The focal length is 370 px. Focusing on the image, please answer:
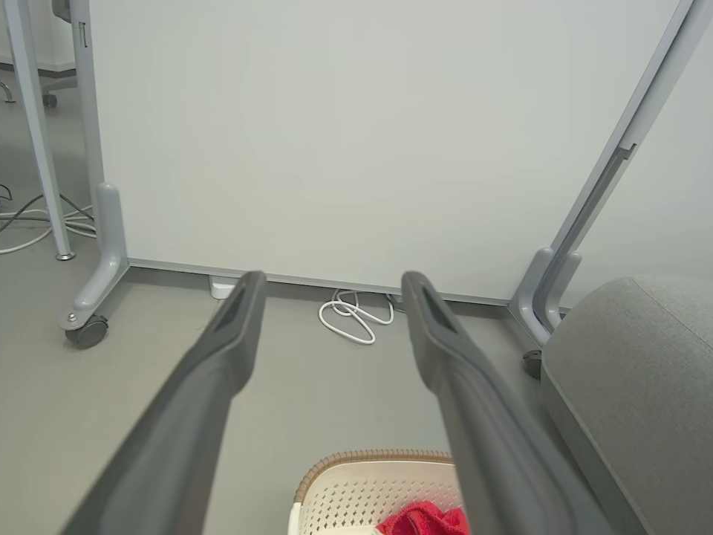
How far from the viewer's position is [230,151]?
2.126 feet

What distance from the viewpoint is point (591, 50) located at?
62.0 centimetres

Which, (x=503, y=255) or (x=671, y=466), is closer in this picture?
(x=671, y=466)

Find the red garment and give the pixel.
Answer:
[425, 518]

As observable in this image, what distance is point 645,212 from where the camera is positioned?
2.674 ft

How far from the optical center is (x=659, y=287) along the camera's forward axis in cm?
54.8

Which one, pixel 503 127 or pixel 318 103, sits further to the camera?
pixel 503 127

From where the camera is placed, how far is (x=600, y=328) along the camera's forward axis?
1.890ft

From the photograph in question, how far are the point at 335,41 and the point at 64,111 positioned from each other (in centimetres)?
176.9

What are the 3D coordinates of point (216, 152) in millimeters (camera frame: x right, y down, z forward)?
(-255, -209, 646)

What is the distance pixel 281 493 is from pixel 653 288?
24.61 inches

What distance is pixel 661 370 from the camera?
47.0 centimetres

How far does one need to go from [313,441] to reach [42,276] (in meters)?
0.682

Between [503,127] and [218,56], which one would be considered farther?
[503,127]

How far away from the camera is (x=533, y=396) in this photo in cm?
77.3

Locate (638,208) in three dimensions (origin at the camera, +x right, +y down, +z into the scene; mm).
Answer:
(634, -133, 809)

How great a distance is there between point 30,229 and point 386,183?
0.899m

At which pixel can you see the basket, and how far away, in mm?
(362, 483), 438 mm

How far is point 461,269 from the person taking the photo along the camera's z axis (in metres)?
0.856
